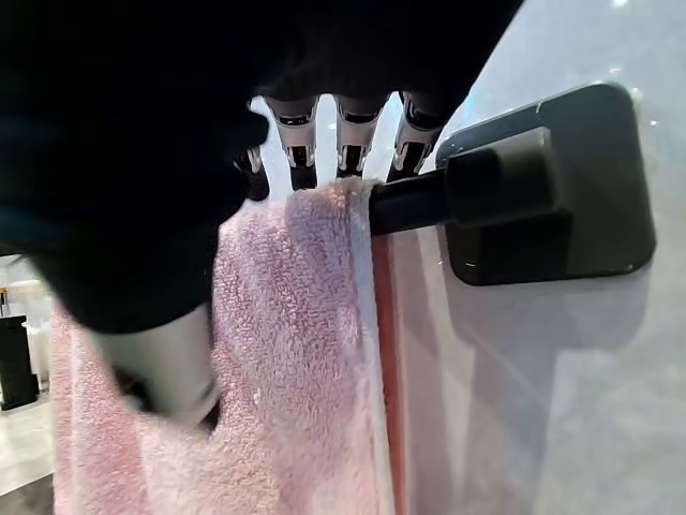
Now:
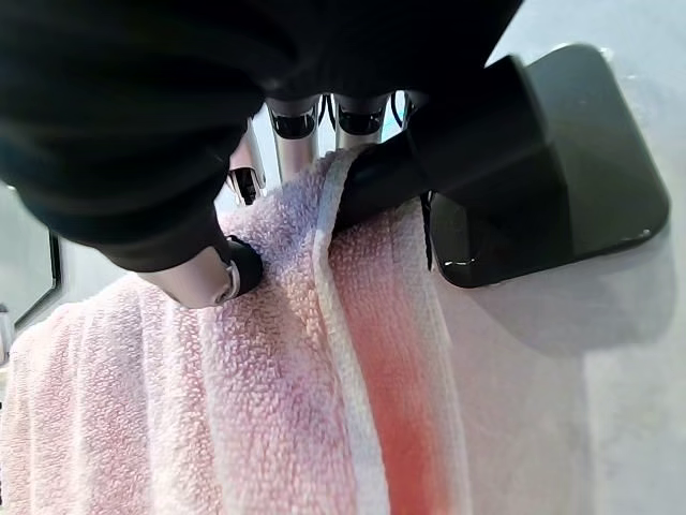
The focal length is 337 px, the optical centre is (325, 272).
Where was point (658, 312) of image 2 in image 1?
[624, 328]
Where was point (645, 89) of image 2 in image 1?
[663, 137]
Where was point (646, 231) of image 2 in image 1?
[630, 266]
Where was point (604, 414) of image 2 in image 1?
[563, 398]
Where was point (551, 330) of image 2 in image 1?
[536, 329]
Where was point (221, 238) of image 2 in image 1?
moved
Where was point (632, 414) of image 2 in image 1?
[585, 401]
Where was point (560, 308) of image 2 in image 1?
[547, 312]
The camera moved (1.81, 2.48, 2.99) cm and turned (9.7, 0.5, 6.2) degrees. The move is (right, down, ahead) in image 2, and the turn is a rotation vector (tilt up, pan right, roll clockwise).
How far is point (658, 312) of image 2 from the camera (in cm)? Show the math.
Match in image 1: (624, 328)
Lens distortion: small
With the camera's turn undone = (624, 328) rotated by (-9.7, -0.5, -6.2) degrees = (637, 354)
Parallax in y = 354 - 312 = 42 px
Pixels from centre = 354 - 272 = 82 px
Depth = (focal length * move down - pixels from centre * move ahead) / parallax = (337 * 2.48 - 82 * 2.99) / 42 = (835.76 - 245.18) / 42 = 590.58 / 42 = 14.1 cm
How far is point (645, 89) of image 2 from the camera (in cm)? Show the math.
Match in image 1: (663, 137)
Lens distortion: small
With the camera's turn undone = (663, 137) rotated by (-9.7, -0.5, -6.2) degrees = (625, 168)
Parallax in y = 168 - 89 = 79 px
Pixels from centre = 168 - 272 = -104 px
Depth = (focal length * move down - pixels from centre * move ahead) / parallax = (337 * 2.48 - (-104) * 2.99) / 79 = (835.76 - (-310.96)) / 79 = 1146.72 / 79 = 14.5 cm
